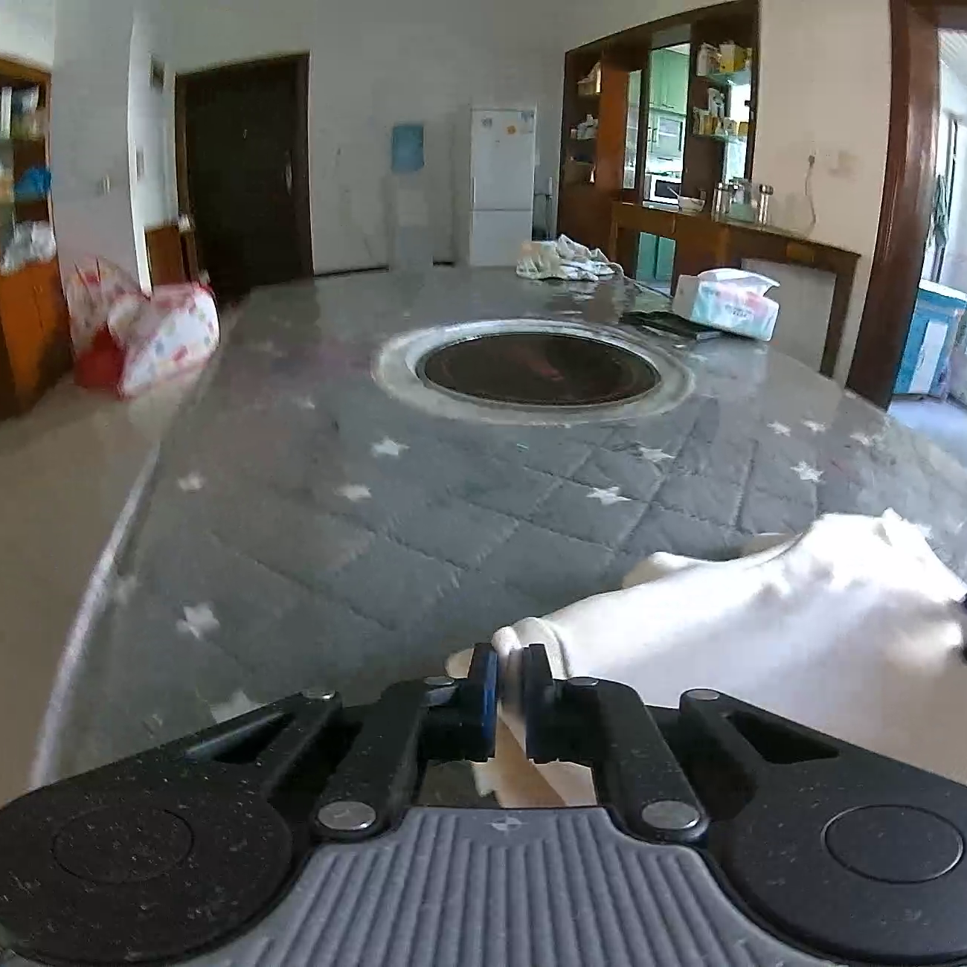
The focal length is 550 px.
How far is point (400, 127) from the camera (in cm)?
335.8
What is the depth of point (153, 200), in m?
2.708
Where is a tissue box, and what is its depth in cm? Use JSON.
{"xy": [726, 300], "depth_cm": 61.4}
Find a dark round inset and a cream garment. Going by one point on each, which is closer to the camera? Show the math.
Dark round inset: at (503, 367), depth ≈ 51.2 cm
Cream garment: at (841, 629), depth ≈ 20.1 cm
Comparison: 20.1 < 51.2
Closer: cream garment
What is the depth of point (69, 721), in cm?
16.9
